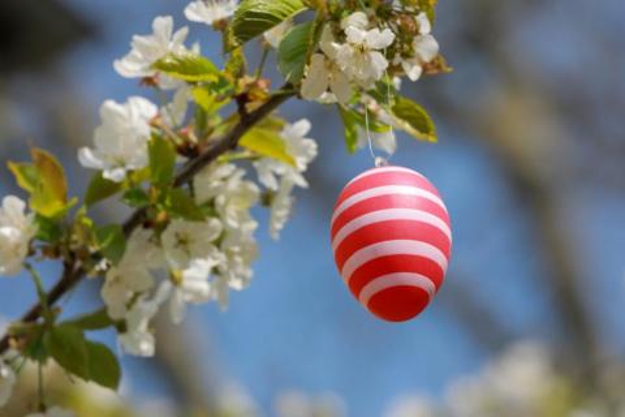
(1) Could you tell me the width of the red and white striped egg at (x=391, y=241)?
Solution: 1.8 inches
